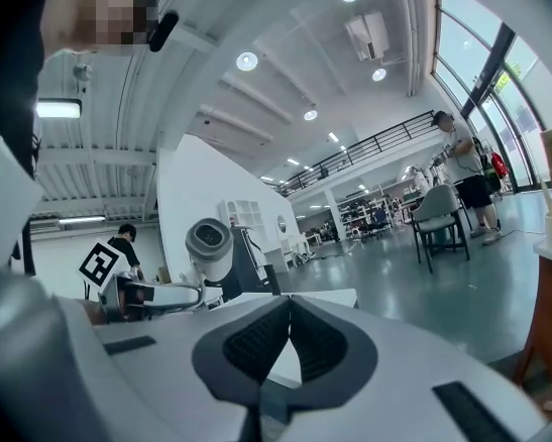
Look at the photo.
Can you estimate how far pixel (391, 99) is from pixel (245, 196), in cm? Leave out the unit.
664.3
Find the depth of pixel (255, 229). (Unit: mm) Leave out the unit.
3432
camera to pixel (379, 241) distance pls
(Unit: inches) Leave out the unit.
121.5
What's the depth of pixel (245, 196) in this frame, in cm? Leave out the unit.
372.9
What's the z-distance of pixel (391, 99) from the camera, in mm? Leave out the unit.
4002
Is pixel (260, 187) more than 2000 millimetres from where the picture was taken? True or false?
true
